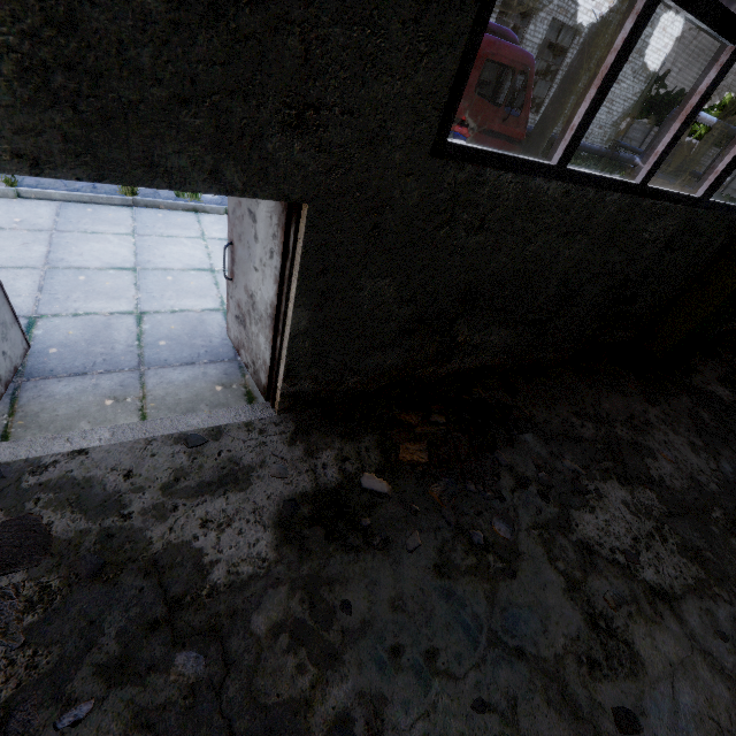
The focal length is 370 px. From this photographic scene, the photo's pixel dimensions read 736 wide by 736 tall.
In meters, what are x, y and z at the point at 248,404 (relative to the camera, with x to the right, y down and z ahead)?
(-1.29, 0.39, 3.99)

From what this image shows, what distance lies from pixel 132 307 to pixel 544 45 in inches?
1523

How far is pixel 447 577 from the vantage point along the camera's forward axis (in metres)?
3.10

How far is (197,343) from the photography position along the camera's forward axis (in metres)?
4.43

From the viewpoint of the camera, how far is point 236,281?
12.5 feet

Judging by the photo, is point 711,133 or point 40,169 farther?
point 711,133

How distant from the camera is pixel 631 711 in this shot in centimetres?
272

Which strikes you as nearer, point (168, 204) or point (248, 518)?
point (248, 518)

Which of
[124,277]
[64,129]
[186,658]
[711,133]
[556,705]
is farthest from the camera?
[711,133]

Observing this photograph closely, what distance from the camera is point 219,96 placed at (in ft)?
6.05

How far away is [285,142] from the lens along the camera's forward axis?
2.11 m

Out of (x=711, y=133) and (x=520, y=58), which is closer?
(x=520, y=58)

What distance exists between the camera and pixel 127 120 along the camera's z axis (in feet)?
5.79

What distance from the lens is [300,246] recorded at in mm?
2629

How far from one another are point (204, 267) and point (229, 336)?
1816 millimetres

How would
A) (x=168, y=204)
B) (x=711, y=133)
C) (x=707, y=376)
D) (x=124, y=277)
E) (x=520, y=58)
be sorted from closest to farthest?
1. (x=124, y=277)
2. (x=168, y=204)
3. (x=707, y=376)
4. (x=520, y=58)
5. (x=711, y=133)

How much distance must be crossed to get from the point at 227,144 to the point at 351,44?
829 mm

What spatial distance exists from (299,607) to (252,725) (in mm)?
646

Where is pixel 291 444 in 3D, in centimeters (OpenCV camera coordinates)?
(-76, 76, 364)

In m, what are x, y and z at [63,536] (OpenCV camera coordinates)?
(-2.16, 1.20, 2.62)

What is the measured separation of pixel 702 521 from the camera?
4.33 metres

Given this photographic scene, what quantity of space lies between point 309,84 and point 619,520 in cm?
486

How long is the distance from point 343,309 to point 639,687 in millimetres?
3817
